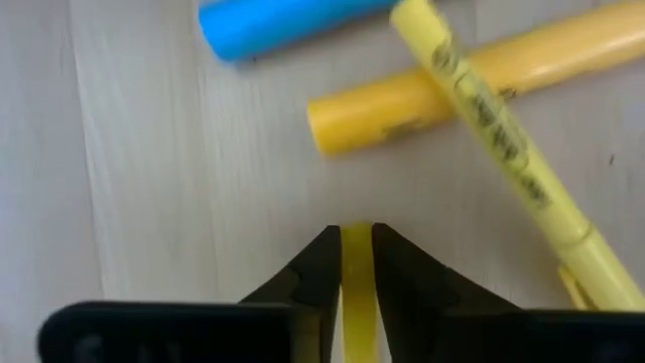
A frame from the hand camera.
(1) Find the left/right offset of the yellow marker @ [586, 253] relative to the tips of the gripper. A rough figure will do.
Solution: Approximately 6 cm to the right.
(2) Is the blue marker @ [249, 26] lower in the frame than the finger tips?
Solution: No.
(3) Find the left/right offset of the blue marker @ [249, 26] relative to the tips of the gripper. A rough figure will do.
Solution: Approximately 3 cm to the left.
